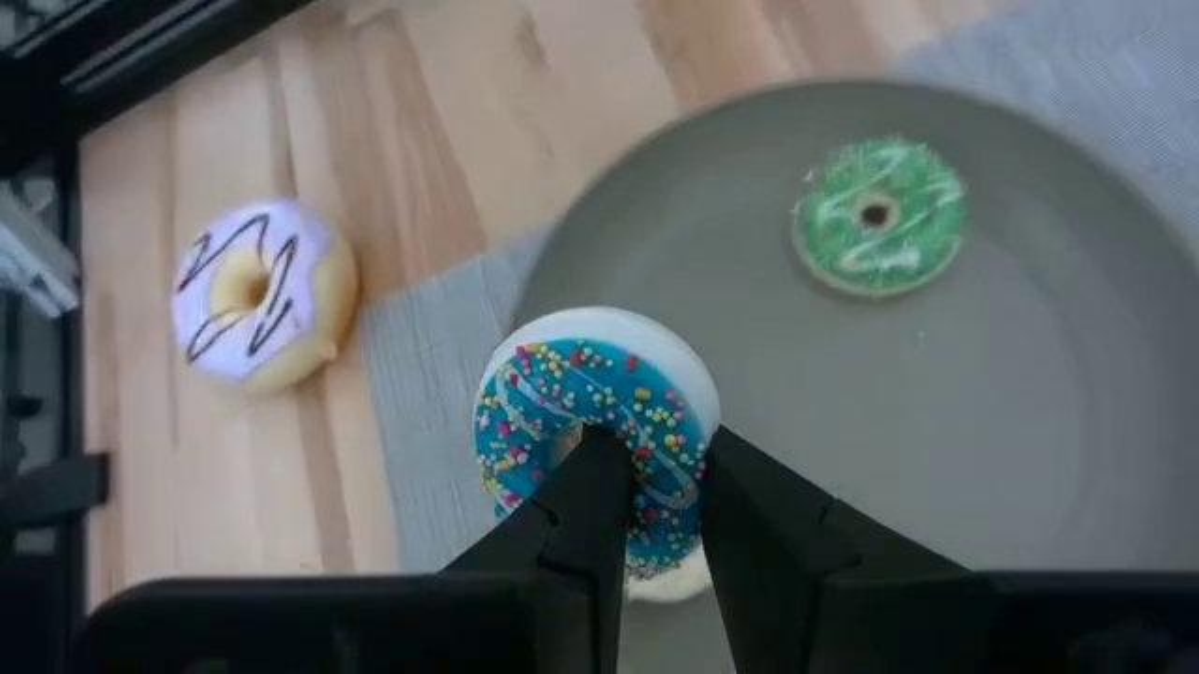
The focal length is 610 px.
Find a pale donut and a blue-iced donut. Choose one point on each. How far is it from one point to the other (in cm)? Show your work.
Pale donut: at (265, 300), depth ≈ 24.0 cm
Blue-iced donut: at (592, 366), depth ≈ 9.5 cm
Difference in the image plane ≈ 13.4 cm
Depth difference = 24.0 − 9.5 = 14.5 cm
Straight-line distance = √(difference in the image plane² + depth difference²) = √(13.4² + 14.5²) = 19.7 cm
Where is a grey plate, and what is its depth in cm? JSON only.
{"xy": [976, 403], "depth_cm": 17.7}
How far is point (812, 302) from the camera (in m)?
0.20
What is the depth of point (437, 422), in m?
0.24
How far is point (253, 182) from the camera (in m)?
0.30
